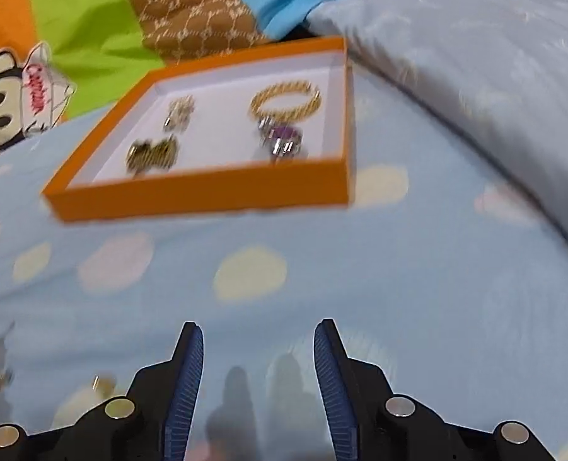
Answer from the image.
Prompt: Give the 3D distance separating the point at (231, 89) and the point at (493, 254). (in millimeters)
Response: The distance is about 284 millimeters.

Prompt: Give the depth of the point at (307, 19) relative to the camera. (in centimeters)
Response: Somewhere near 41.7 centimeters.

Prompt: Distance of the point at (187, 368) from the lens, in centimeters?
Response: Close to 9.7 centimeters.

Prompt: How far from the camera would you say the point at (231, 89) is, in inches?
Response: It's about 14.1 inches away.

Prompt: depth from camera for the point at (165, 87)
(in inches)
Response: Around 15.2 inches.

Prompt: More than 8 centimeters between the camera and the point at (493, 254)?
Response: yes

